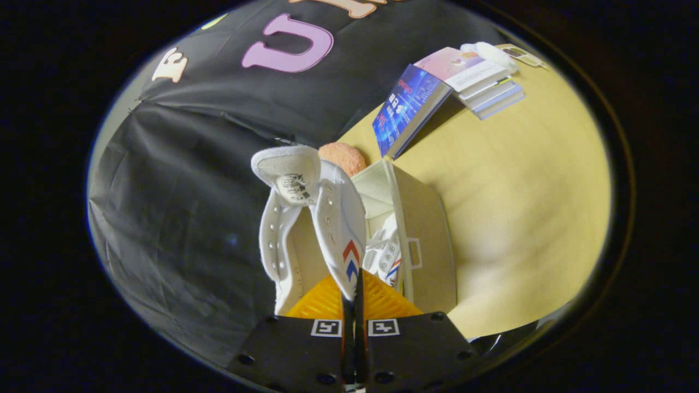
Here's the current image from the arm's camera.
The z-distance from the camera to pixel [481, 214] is 263 millimeters.
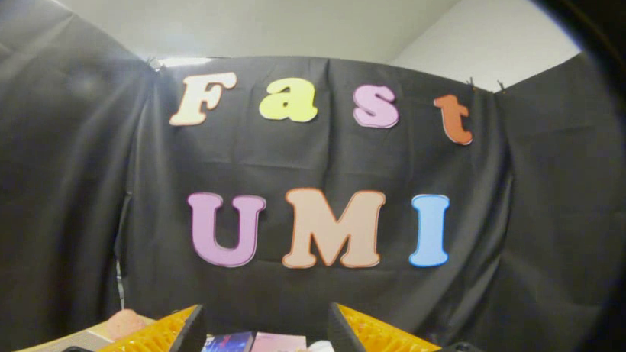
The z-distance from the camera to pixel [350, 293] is 795 millimeters.
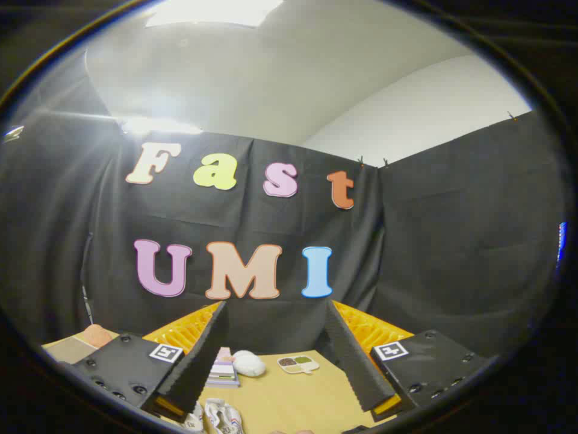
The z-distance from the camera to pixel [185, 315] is 720 millimeters.
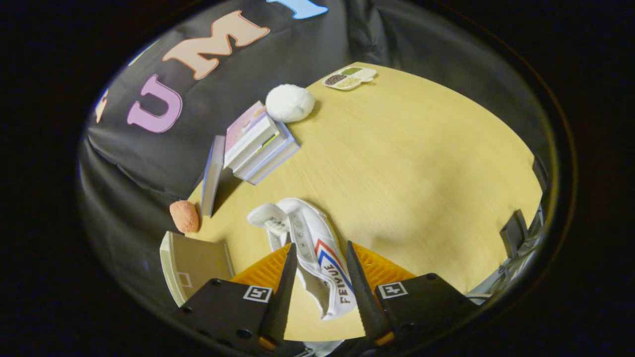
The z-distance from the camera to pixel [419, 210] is 203 millimeters.
